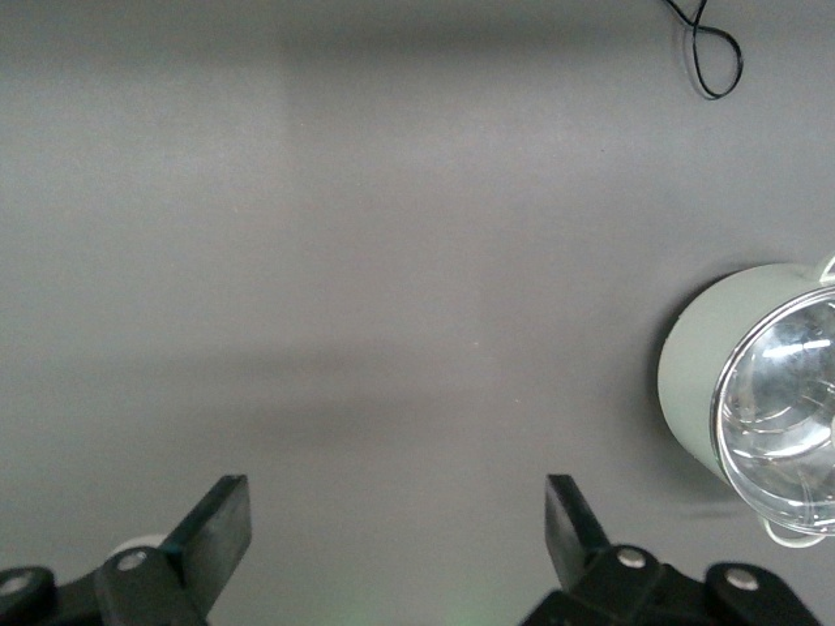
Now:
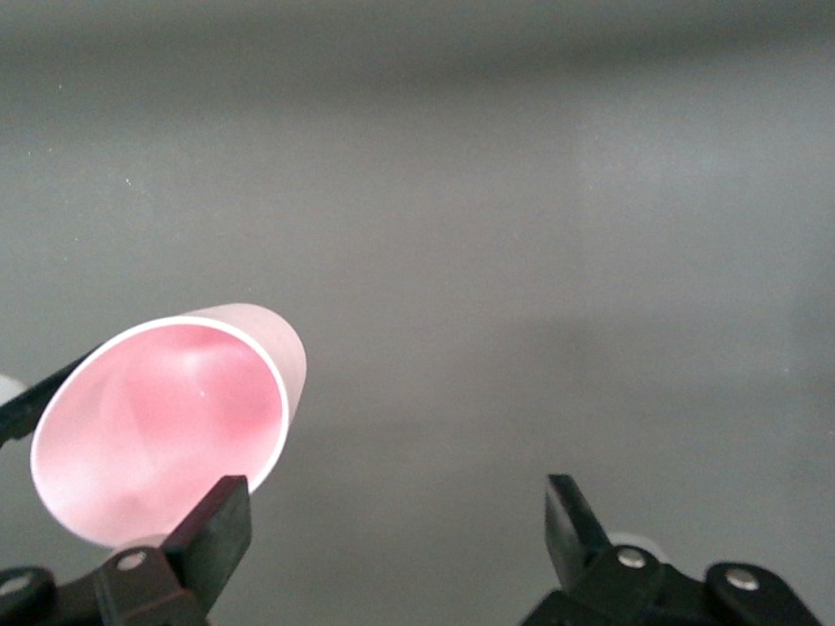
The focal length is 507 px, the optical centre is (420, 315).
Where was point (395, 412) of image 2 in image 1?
[135, 365]
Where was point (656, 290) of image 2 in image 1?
[359, 270]
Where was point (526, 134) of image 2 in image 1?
[241, 125]
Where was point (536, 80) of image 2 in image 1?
[249, 76]
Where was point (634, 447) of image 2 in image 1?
[344, 408]
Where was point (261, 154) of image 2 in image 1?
out of view
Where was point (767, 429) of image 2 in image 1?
[459, 399]
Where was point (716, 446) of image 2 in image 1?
[415, 411]
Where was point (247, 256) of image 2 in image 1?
out of view
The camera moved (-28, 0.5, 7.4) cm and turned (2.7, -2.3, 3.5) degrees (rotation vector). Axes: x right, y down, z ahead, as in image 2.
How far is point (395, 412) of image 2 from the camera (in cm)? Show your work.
Same point in image 1: (135, 365)
Lens distortion: small
With the camera's turn undone = (135, 365) rotated by (-2.7, 2.3, -3.5) degrees = (164, 404)
Shift in x = 164 - 395 = -231 px
Pixels from centre = 164 - 420 = -256 px
Depth = (focal length * move right - pixels from centre * move ahead) / shift = (507 * (-28) - (-256) * 7.4) / (-231) = (-14196 - (-1894.4)) / (-231) = -12301.6 / (-231) = 53.3 cm
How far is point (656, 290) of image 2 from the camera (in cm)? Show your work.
Same point in image 1: (359, 270)
Lens distortion: small
With the camera's turn undone = (359, 270) rotated by (-2.7, 2.3, -3.5) degrees = (378, 297)
Shift in x = 378 - 656 = -278 px
Pixels from centre = 378 - 420 = -42 px
Depth = (focal length * move right - pixels from centre * move ahead) / shift = (507 * (-28) - (-42) * 7.4) / (-278) = (-14196 - (-310.8)) / (-278) = -13885.2 / (-278) = 49.9 cm
